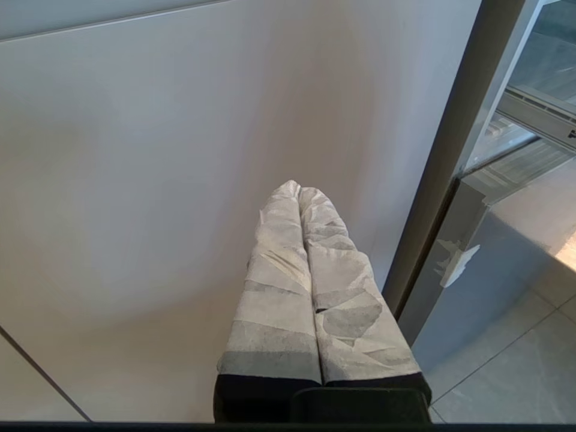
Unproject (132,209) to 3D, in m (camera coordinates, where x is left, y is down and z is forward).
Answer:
(0.134, -0.006, 0.328)

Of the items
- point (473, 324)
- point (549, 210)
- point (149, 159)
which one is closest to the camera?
point (149, 159)

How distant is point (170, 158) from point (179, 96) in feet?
0.177

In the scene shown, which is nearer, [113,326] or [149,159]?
[149,159]

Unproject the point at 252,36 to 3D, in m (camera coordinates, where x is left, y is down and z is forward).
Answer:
(0.027, -0.135, 0.292)

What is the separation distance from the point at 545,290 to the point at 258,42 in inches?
61.14

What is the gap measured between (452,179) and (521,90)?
0.145 metres

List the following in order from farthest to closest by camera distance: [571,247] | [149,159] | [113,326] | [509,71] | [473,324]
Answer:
[571,247] > [473,324] > [509,71] > [113,326] > [149,159]

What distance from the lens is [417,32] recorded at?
39.2 centimetres

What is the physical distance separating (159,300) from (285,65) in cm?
27.8

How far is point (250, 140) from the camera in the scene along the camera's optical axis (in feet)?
1.162

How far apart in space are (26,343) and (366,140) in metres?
0.411

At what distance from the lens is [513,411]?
1.154 meters

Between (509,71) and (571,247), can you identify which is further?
(571,247)

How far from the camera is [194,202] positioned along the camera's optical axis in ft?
1.188

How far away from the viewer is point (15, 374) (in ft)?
1.217

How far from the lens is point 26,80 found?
22.5cm

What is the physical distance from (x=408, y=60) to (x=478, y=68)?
0.466 ft

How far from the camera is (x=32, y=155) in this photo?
253 mm

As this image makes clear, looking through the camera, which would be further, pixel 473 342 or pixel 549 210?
pixel 473 342

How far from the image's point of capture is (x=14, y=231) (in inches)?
10.95

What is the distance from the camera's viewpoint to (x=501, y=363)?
1253 millimetres

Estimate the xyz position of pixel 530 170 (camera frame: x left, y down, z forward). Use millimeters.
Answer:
(-369, -69, 616)
